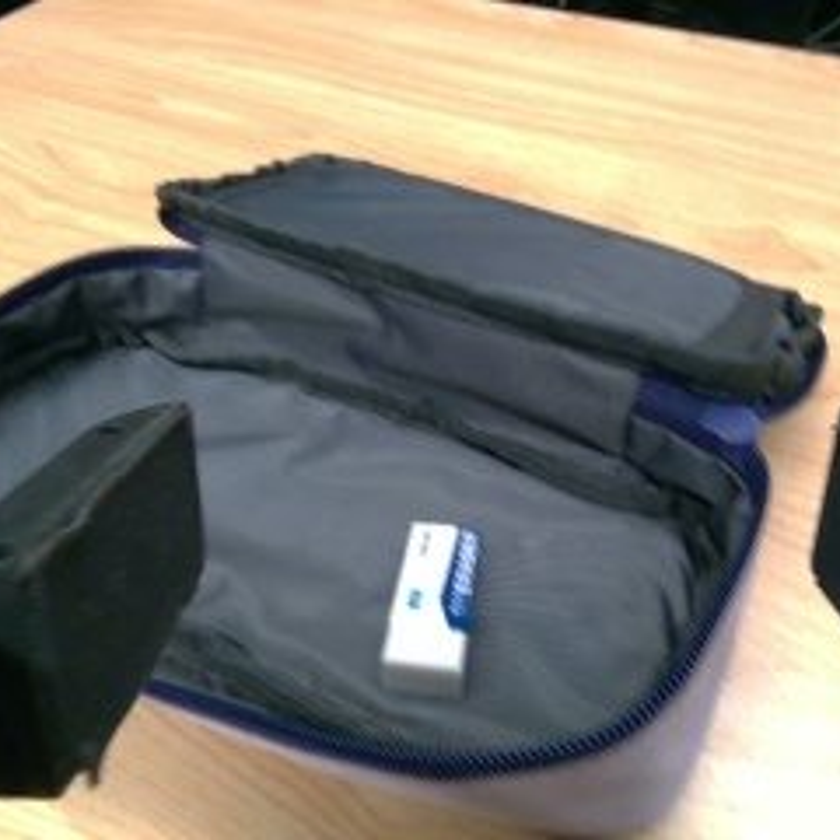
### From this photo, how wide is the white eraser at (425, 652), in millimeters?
About 20 mm, judging by the image.

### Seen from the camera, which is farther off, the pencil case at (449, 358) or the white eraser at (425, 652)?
The pencil case.

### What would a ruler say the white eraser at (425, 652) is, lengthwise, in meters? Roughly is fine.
About 0.04 m, I think.

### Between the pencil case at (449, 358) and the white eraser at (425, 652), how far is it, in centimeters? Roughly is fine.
~8 cm

